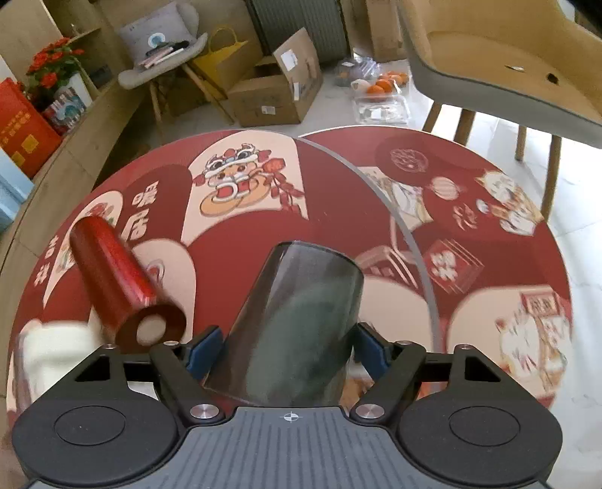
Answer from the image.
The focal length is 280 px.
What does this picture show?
A black gripper is positioned around a dark, glossy cylindrical object on a round table with a red, cartoon-decorated covering, with a shiny red cylinder nearby.

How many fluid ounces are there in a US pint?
There are 16 US fluid ounces in a US pint.

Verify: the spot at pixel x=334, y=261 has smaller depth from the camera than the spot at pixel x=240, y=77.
Yep

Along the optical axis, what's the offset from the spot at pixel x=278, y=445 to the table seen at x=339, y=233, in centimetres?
17.9 centimeters

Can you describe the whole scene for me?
A gripper is at the near side of a round table covered in red with cartoon animals and festive designs, where a dark glossy object, a shiny red cylinder and a blurry white item sit. Behind the table are chairs, an open cardboard box and some orange round items on a pale floor. Red flowers and a bright red bag or box are off to the left.

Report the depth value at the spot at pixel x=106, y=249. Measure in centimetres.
20.7 centimeters

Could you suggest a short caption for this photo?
A robot gripper reaches for a dark, glossy cup-like object on a festive red table.

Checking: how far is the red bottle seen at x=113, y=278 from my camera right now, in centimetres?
18.2 centimeters

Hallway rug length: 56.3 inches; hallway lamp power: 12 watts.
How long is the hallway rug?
The hallway rug is 56.3 inches long.

